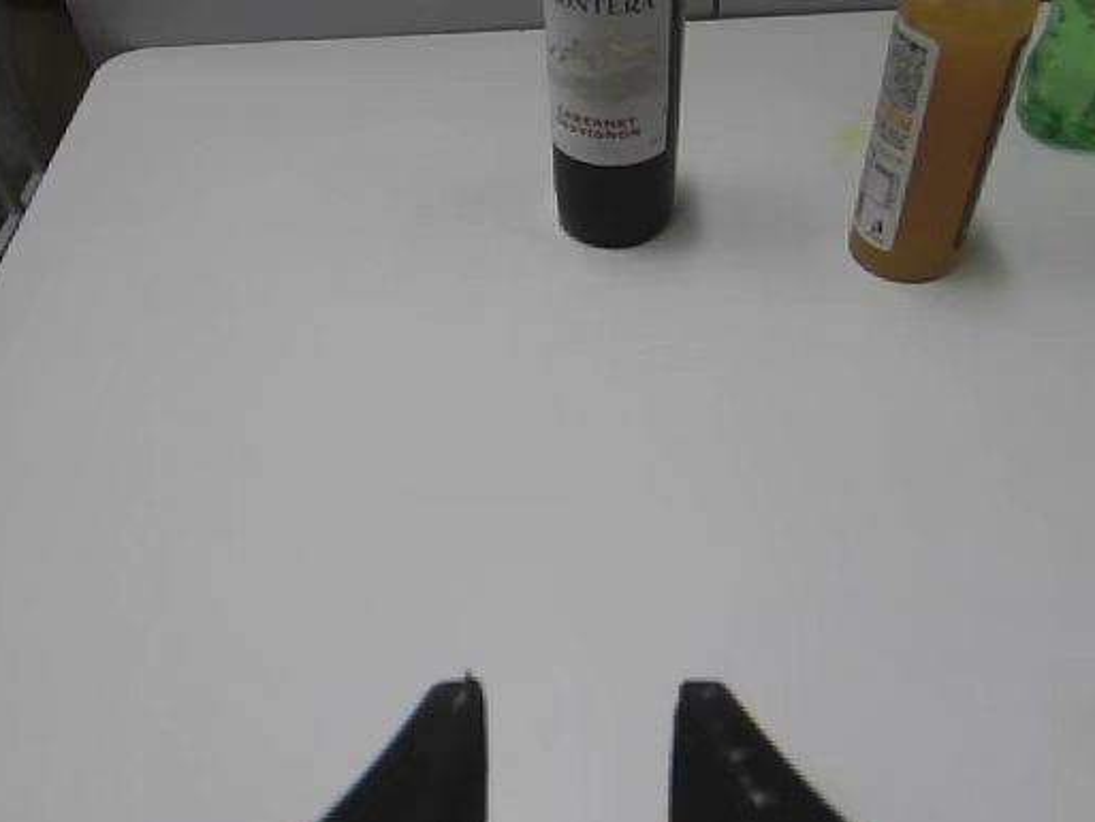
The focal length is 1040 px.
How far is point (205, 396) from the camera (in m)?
0.482
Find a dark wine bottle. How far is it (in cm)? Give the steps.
Position in the image: (611, 48)
Endpoints: (553, 123), (677, 123)
Apparent size = 677 - 553 = 124 px
Physical size ~ 5.6 cm
Distance = focal length * physical size / apparent size = 1040 * 5.6 / 124 = 47.0 cm
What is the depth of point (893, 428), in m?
0.437
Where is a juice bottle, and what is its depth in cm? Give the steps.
Position in the image: (953, 58)
Endpoints: (876, 113), (992, 148)
Apparent size = sqrt((992 - 876)**2 + (148 - 113)**2) = 121 px
Physical size ~ 5.1 cm
Distance = focal length * physical size / apparent size = 1040 * 5.1 / 121 = 43.8 cm
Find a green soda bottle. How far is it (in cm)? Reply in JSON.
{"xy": [1091, 69], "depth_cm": 51.4}
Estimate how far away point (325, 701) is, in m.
0.377
